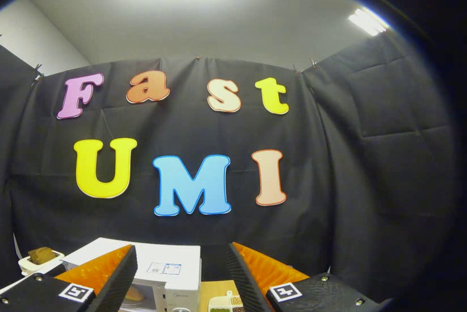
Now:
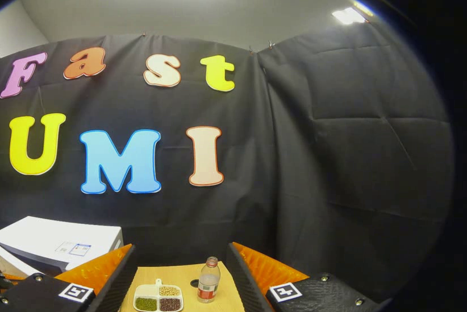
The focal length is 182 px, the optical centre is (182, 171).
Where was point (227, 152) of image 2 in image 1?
[288, 173]
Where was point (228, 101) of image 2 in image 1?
[285, 123]
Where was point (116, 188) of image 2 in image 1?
[189, 210]
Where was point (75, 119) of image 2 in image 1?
[145, 144]
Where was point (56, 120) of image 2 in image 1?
[127, 145]
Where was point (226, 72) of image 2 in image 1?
[280, 94]
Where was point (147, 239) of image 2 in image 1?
[217, 257]
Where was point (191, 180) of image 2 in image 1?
[258, 200]
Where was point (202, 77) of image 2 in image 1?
[259, 101]
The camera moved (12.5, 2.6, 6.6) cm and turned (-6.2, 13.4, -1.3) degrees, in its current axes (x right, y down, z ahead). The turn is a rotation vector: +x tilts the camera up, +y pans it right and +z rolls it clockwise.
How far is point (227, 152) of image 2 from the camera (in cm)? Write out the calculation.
Same point in image 1: (288, 173)
Lens distortion: too large to triangulate
Depth by eye ≈ 84.0 cm
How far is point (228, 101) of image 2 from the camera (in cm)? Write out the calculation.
Same point in image 1: (285, 123)
Lens distortion: too large to triangulate
Depth by eye ≈ 85.0 cm
